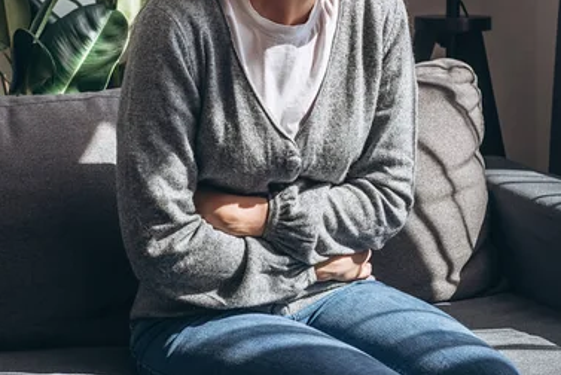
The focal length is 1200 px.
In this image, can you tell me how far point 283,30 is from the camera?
1633mm

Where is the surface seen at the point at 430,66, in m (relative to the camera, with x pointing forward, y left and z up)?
(2.13, -0.27, 0.22)

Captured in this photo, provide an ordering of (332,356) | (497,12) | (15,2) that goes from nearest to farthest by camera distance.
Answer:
(332,356), (15,2), (497,12)

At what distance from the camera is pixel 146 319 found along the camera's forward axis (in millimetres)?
1646

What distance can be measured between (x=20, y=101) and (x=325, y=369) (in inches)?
27.5

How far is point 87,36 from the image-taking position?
2.05 m

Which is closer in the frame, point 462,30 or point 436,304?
point 436,304

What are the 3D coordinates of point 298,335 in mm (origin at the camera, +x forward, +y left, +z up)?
(1529, -23, -189)

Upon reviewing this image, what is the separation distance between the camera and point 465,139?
2068 mm

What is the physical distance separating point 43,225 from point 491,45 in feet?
4.57

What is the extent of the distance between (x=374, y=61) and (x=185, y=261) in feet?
1.34

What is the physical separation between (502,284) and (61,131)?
0.79 meters

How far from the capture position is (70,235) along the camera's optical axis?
1.77 metres

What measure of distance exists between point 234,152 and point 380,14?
319mm

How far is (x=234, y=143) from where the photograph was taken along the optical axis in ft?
5.21

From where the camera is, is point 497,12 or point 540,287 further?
point 497,12

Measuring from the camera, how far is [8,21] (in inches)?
82.4

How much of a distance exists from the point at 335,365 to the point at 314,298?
0.25 metres

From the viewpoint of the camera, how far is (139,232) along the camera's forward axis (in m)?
1.55

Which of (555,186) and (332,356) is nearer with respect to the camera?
(332,356)

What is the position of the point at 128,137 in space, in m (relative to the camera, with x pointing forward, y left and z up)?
(1.54, 0.19, 0.06)

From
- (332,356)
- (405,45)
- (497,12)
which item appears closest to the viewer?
(332,356)

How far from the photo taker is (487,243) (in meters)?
2.05
